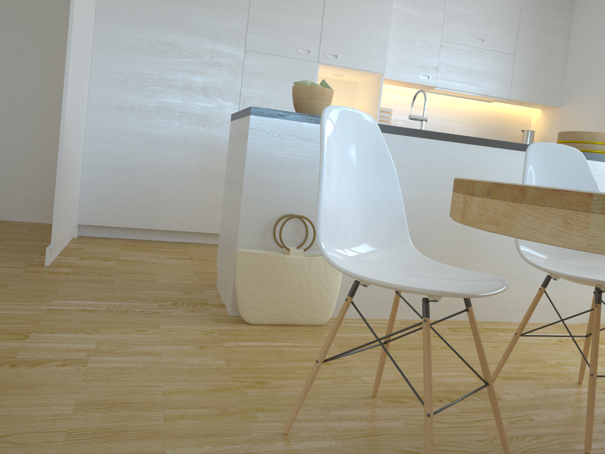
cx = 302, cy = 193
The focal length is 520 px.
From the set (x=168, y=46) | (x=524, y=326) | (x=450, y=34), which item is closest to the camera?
(x=524, y=326)

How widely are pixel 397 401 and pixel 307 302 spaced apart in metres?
0.73

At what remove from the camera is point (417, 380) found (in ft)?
6.11

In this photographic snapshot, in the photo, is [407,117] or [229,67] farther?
[407,117]

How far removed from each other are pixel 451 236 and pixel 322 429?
4.83 ft

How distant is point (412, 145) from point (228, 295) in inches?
44.7

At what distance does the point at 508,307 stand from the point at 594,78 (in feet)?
10.0

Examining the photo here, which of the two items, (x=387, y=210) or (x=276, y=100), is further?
(x=276, y=100)

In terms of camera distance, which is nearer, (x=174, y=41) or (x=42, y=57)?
(x=174, y=41)

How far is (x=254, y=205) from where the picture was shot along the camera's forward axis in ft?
7.76

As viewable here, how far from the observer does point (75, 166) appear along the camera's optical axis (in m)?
3.46

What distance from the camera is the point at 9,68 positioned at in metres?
4.17

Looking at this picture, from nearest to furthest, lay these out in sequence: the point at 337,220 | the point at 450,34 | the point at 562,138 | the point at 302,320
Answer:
the point at 337,220
the point at 302,320
the point at 562,138
the point at 450,34

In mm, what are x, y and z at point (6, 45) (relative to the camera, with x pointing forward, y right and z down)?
(4150, -2347, -1175)

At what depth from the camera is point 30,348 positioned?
1.77 meters

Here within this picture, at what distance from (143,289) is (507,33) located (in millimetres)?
4098

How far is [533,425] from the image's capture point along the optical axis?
1.61 metres

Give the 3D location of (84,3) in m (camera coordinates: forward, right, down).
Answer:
(3.22, -1.34, -1.17)

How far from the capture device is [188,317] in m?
2.28

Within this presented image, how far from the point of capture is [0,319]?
202 centimetres

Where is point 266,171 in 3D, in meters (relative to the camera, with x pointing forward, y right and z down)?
(2.37, -0.16, -0.10)

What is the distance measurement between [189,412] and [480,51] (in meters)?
4.39

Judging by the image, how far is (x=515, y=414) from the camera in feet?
5.49
